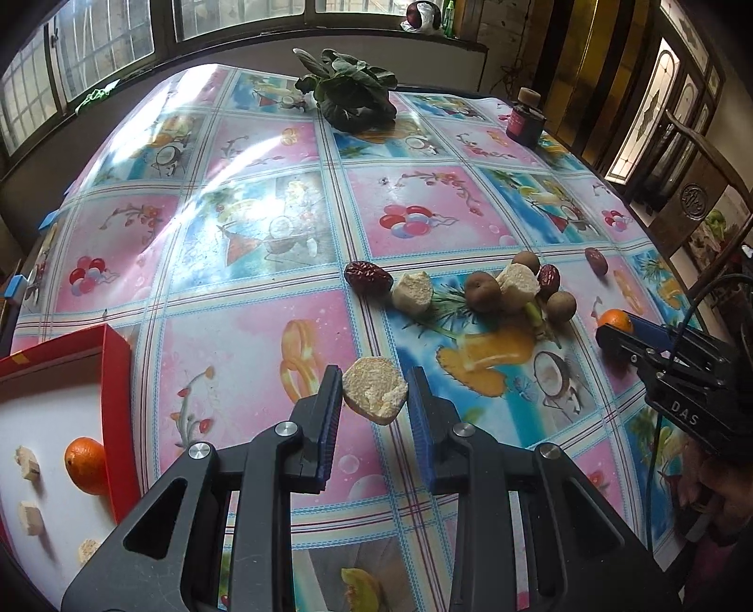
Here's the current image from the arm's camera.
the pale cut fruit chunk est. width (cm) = 2.7
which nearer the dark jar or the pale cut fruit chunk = pale cut fruit chunk
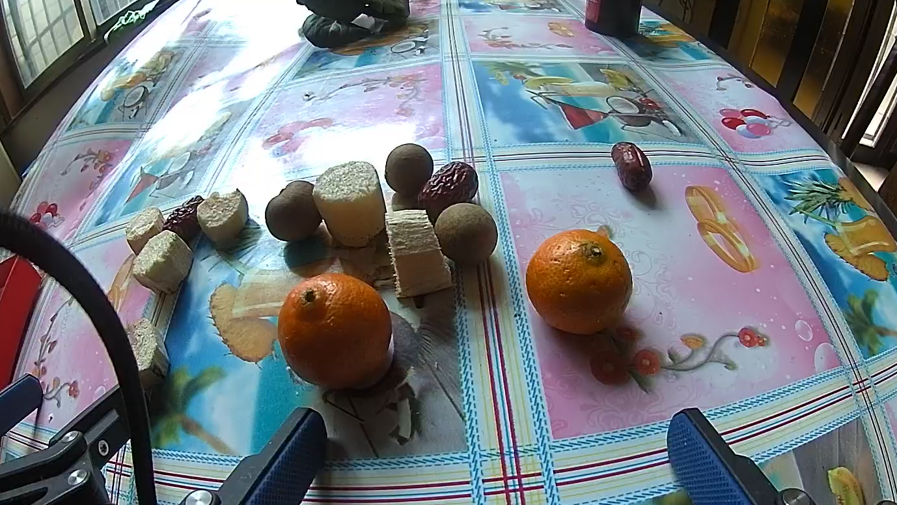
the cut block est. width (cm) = 1.6
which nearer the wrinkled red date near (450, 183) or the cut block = cut block
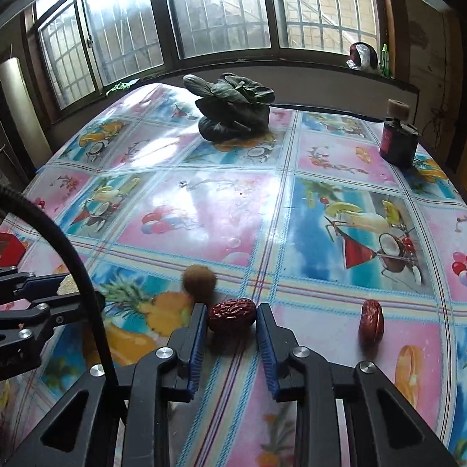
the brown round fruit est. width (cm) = 2.1
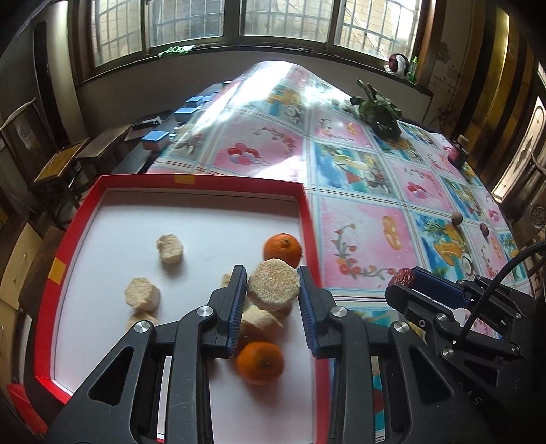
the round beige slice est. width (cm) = 2.6
